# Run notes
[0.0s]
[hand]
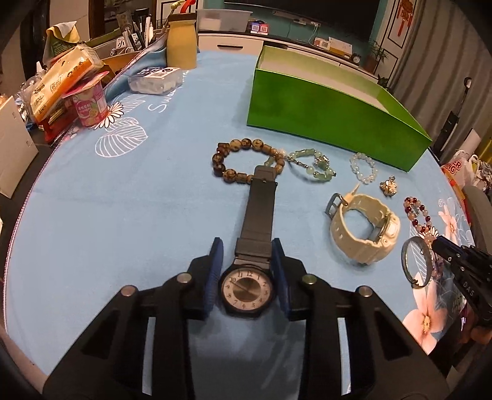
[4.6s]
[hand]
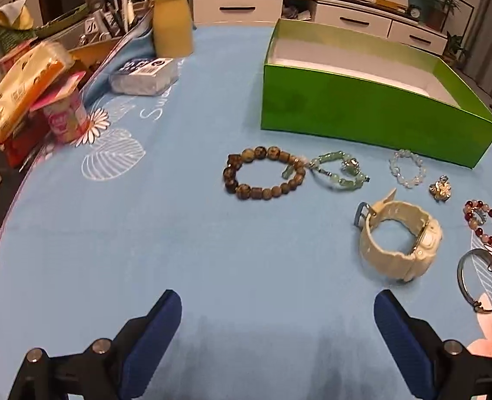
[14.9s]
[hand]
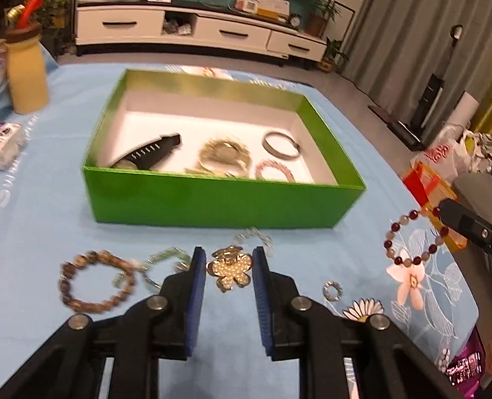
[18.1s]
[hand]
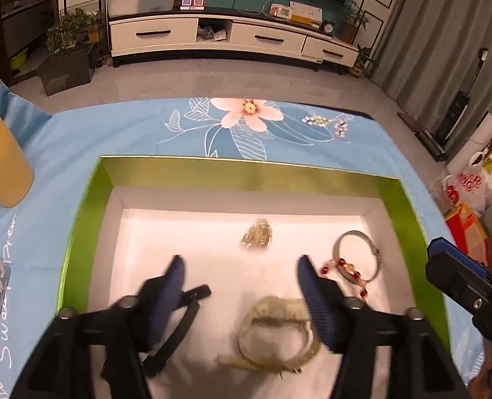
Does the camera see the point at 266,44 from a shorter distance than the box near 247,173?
no
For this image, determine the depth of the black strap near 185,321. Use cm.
14.1 centimetres
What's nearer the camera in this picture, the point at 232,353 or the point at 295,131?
the point at 232,353
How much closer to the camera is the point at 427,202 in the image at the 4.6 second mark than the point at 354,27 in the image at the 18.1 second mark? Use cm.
127.7 centimetres
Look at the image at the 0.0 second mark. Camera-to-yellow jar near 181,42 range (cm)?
27.6 centimetres
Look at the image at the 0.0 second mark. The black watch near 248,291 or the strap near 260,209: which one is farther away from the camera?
the strap
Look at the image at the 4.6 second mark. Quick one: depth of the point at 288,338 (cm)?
14.4 centimetres
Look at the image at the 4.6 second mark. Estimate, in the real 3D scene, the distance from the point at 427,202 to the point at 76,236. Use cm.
31.6 centimetres
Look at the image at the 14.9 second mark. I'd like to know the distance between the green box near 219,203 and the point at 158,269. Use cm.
8.1 centimetres
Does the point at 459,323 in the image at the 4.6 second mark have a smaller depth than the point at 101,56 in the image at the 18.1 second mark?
yes
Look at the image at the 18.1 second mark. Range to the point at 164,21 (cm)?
104.4 centimetres
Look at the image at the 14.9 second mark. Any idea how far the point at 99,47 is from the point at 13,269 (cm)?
181.6 centimetres
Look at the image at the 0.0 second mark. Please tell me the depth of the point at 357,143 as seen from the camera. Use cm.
20.9 centimetres
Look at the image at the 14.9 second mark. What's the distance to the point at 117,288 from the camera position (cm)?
19.1 centimetres
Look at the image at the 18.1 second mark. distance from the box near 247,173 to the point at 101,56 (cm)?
176.8 centimetres
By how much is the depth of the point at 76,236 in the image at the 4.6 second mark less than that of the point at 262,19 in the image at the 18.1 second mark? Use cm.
103.2 centimetres
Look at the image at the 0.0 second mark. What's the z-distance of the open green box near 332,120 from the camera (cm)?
19.1 centimetres
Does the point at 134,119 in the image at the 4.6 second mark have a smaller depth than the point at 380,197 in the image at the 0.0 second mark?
no
